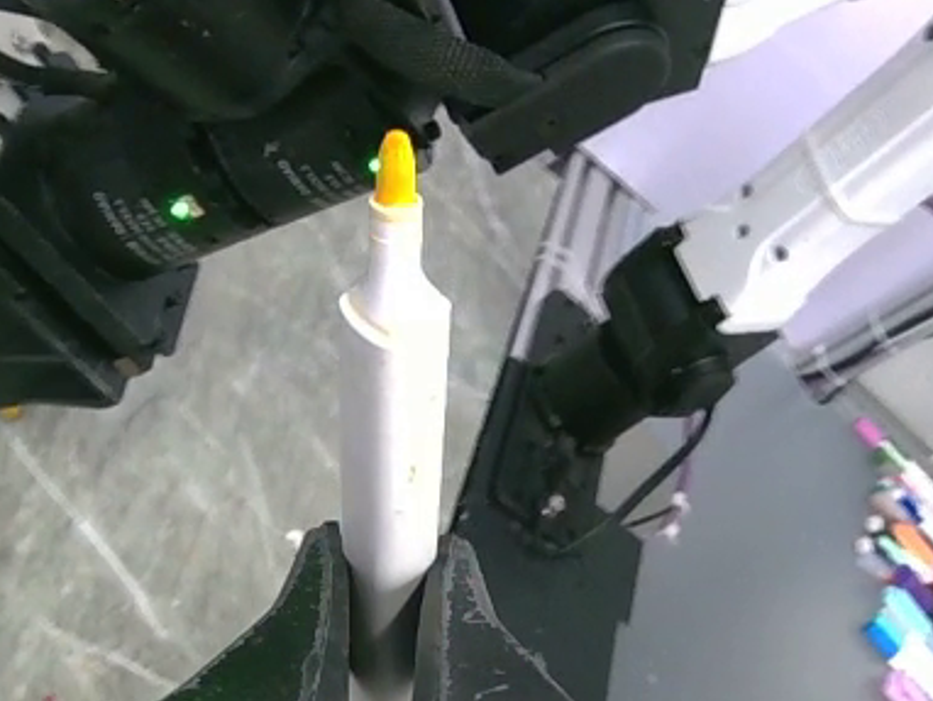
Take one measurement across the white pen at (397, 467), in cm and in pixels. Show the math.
Physical size: about 1.2 cm
Edge pixels: (340, 468), (440, 467)
Size in the image = sqrt((440 - 340)^2 + (468 - 467)^2) = 100 px
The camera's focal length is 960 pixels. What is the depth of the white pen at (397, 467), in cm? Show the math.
Depth = focal length * physical size / size in the image = 960 * 1.2 / 100 = 11.5 cm
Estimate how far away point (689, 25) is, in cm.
24.3
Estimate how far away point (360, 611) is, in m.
0.11
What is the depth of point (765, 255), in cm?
45.3
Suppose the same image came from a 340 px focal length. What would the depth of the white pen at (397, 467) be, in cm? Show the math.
Depth = focal length * physical size / size in the image = 340 * 1.2 / 100 = 4.1 cm
